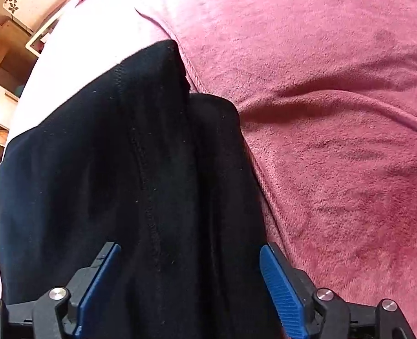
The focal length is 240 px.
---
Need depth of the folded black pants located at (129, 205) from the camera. 15.2 cm
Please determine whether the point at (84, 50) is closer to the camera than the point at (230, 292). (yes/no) No
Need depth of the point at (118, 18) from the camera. 40.3 cm
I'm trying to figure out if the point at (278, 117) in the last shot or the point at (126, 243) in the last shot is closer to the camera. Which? The point at (126, 243) in the last shot
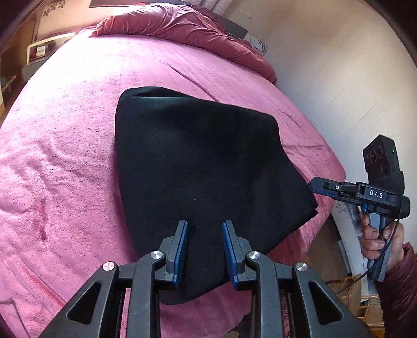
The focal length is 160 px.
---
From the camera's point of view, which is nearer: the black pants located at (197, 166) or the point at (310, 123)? The black pants located at (197, 166)
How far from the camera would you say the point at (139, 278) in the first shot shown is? 13.2 cm
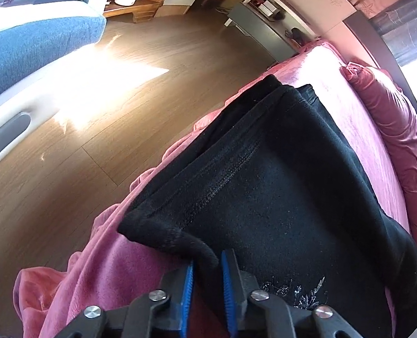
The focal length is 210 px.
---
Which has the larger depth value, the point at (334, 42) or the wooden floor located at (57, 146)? The point at (334, 42)
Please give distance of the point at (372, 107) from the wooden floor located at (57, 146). 125.8 cm
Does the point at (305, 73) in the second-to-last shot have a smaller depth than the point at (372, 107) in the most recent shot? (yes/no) No
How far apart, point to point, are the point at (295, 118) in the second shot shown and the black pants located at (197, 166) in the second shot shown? 86.4 cm
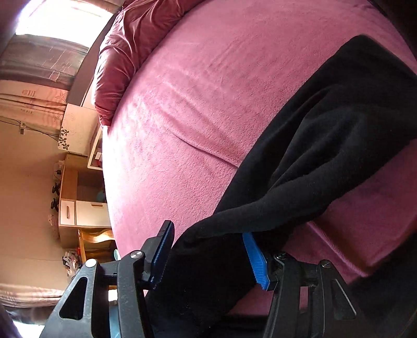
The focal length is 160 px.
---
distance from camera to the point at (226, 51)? 24.4 cm
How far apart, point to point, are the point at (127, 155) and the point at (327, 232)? 52.7 cm
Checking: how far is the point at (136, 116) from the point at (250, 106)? 41.1 cm
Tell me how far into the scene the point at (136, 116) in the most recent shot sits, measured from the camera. 46.8 cm
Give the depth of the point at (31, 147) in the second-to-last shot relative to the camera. 45.2 cm
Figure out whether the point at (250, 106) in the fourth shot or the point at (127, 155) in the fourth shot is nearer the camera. The point at (250, 106) in the fourth shot
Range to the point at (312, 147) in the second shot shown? 61.3 cm
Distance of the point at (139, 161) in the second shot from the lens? 14.7 cm
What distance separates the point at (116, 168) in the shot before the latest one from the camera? 57.6 cm
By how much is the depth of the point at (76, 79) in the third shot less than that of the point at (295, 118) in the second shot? 29.1 cm
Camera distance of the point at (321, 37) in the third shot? 116.5 cm
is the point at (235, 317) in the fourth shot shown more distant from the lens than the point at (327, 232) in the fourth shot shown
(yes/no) Yes
